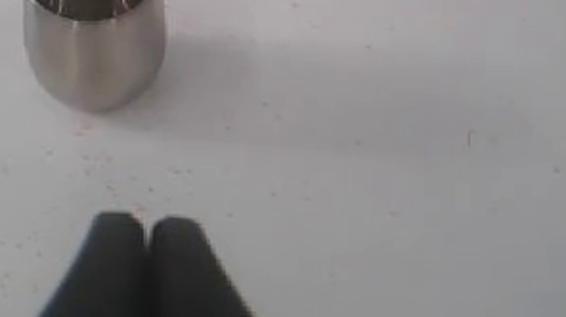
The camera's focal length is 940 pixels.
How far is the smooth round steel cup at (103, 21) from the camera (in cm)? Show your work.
True span: about 7.0 cm
Edge pixels: (23, 21), (163, 21)
Span in pixels = 163 - 23 = 140 px
Distance = focal length * true span / span in pixels = 940 * 7.0 / 140 = 47.0 cm
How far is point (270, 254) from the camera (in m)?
0.44
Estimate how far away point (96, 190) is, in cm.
46.7
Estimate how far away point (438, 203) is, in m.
0.46
